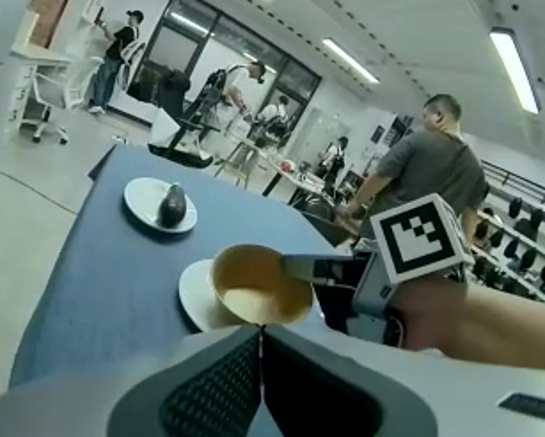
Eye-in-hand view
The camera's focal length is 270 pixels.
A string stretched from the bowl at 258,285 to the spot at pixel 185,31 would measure 5.32 m.
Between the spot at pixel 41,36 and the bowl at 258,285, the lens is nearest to the bowl at 258,285.
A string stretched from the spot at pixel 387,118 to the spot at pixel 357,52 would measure 1.56 m.
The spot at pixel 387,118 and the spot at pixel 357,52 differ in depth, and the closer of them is the spot at pixel 357,52.
